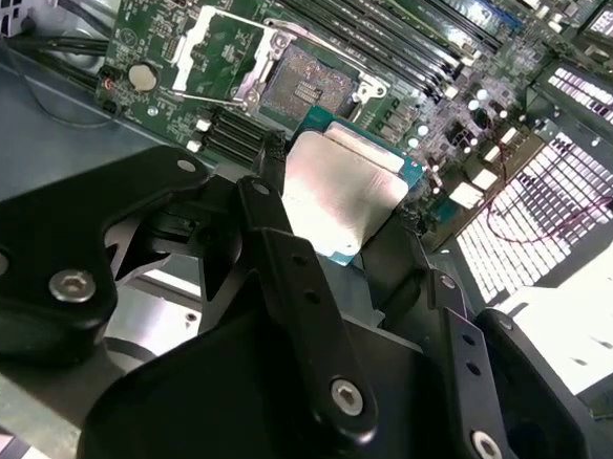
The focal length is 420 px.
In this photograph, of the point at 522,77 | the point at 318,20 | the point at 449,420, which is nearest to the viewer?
the point at 449,420

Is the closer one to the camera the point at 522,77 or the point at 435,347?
the point at 435,347

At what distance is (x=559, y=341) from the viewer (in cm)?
51.1

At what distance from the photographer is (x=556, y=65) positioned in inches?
11.59

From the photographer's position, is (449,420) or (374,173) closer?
(449,420)

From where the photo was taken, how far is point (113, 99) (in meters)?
0.320

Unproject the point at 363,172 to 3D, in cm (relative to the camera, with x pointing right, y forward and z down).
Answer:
(1.9, 14.0, -1.9)

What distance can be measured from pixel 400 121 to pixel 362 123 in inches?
1.15

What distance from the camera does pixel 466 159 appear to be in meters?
0.346

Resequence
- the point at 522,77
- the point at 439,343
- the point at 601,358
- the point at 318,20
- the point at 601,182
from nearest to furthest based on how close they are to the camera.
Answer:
the point at 439,343 → the point at 601,182 → the point at 318,20 → the point at 522,77 → the point at 601,358

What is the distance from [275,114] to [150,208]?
249mm

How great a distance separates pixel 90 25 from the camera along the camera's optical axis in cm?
29.9

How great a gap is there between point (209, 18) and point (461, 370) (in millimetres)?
243

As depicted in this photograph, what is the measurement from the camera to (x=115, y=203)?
8.0 centimetres

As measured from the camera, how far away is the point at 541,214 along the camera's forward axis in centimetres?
27.8

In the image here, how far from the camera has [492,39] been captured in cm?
28.5

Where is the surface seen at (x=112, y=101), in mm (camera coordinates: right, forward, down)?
(-152, 320, -101)

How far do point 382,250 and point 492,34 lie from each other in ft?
0.743

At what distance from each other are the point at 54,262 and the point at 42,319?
0.034 ft

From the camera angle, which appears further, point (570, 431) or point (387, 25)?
point (387, 25)

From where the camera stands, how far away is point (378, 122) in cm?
32.9

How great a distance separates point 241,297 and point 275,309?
0.061ft

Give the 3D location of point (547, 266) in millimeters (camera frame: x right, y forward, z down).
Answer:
(145, 251, 22)
